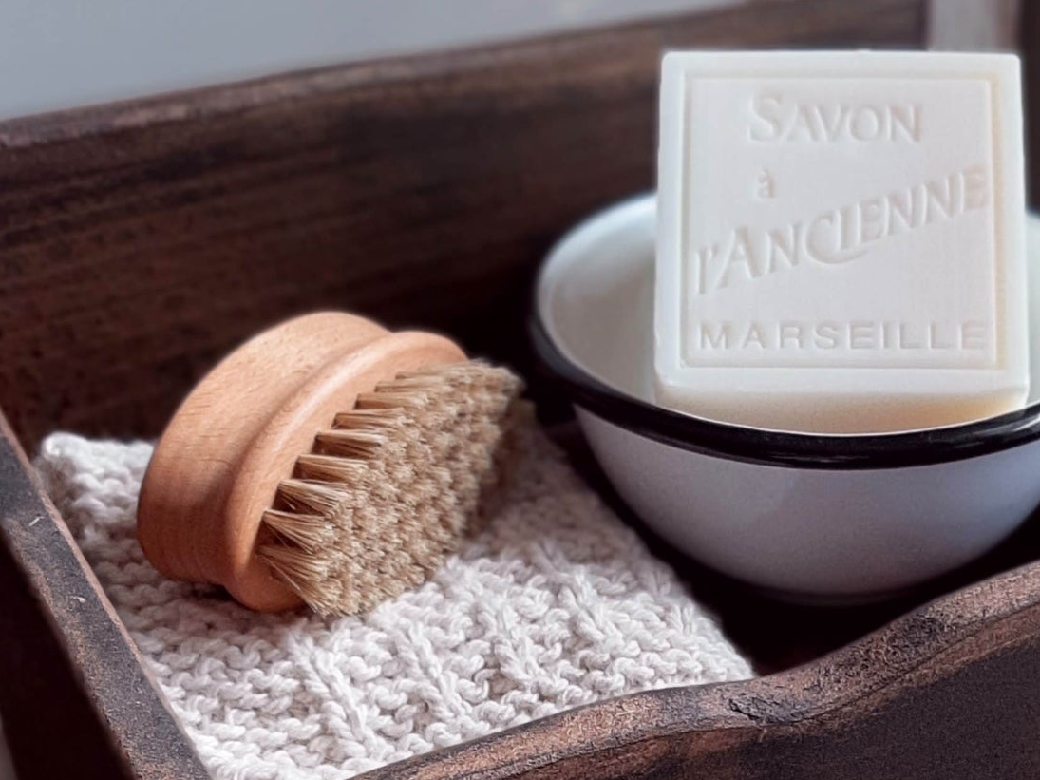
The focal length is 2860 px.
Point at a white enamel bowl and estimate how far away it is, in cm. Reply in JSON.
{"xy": [821, 474], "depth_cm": 54.8}
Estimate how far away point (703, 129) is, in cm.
56.8
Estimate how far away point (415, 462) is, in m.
0.55
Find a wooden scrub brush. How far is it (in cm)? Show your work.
Location: (325, 465)
Edge pixels: (139, 537), (519, 389)
Span in the image = sqrt((519 - 139)^2 + (537 - 389)^2) = 408 px
Physical span: about 7.7 cm
Distance from the camera = focal length * physical span / span in the image = 2860 * 7.7 / 408 = 54.0 cm
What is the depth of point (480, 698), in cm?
52.6
